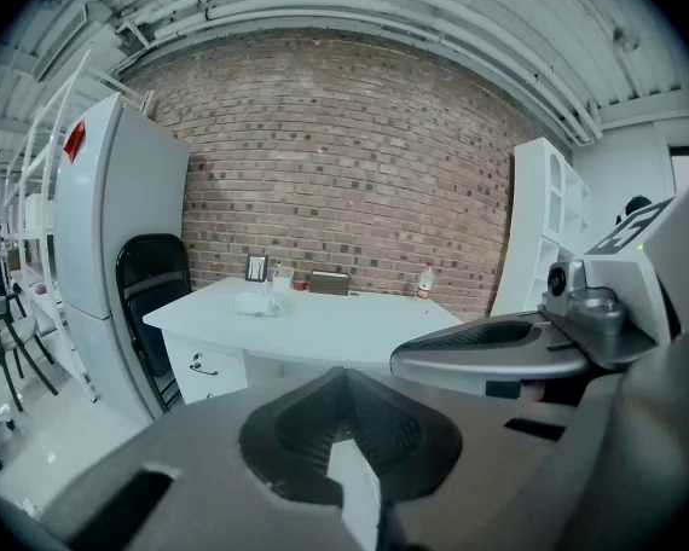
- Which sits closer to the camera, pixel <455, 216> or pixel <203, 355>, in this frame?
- pixel <203, 355>
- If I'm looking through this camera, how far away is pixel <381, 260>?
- around 102.0 cm
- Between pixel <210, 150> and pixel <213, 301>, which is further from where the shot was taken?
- pixel <210, 150>
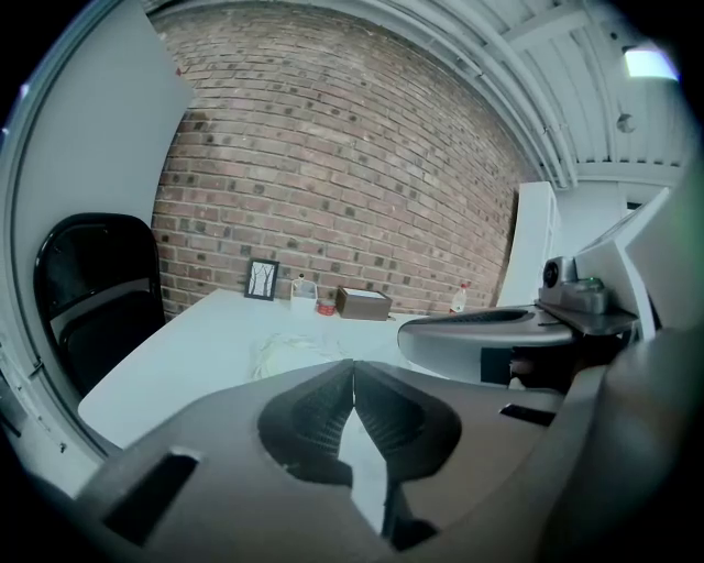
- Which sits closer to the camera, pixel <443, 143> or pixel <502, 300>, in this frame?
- pixel <443, 143>
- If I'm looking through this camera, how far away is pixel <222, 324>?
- around 35.7 cm
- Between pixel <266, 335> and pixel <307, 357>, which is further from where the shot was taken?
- pixel <266, 335>
